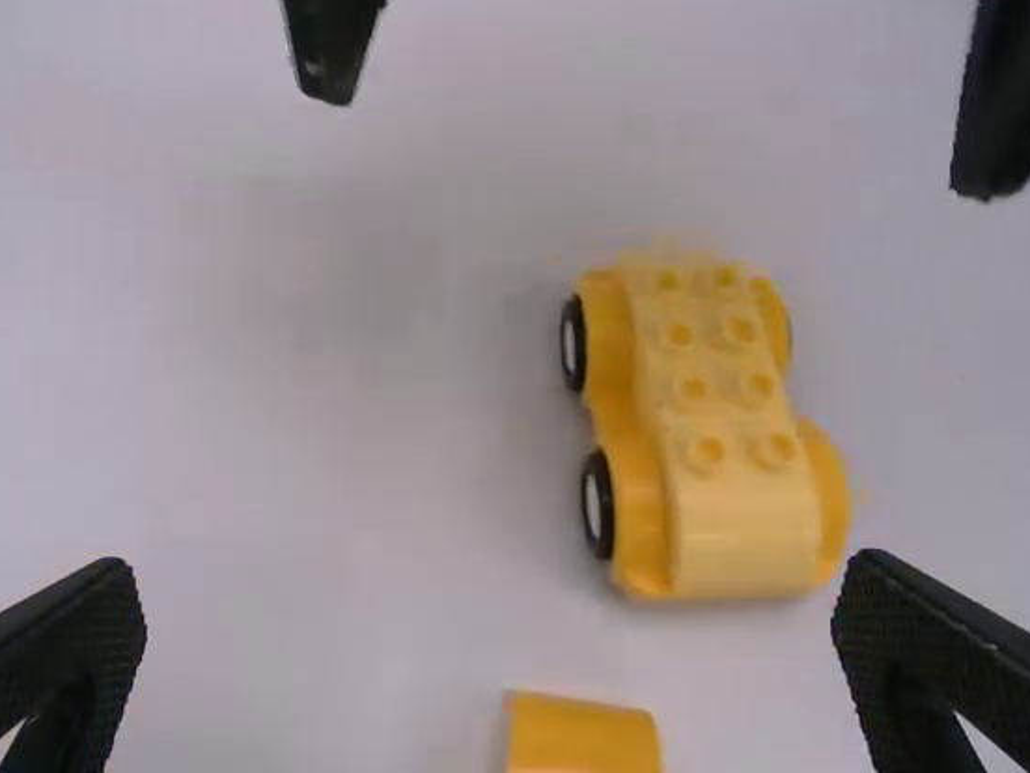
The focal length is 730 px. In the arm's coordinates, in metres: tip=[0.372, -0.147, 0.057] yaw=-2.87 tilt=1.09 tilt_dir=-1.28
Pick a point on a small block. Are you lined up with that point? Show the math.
Small block: pixel (581, 738)
Spot straight below the gripper: (506, 705)
Gap right in the picture ≈ 0.016 m
Gap up in the picture ≈ -0.007 m
Picture right, in the arm's axes = (cos(yaw), sin(yaw)) = (cos(-2.87), sin(-2.87)) = (-0.963, -0.268)
Picture up, in the arm's axes = (-sin(yaw), cos(yaw)) = (0.268, -0.963)
Move = gap right × picture right + gap up × picture up = 0.016 × (-0.963, -0.268) + (-0.007) × (0.268, -0.963) = (-0.017, 0.002) m
New position = tip + move = (0.372, -0.147) + (-0.017, 0.002) = (0.355, -0.145) m
Distance to move = √((-0.017)² + 0.002²) = 0.017 m
Lined up (within 0.02 m)? 0.017 < 0.02, so yes
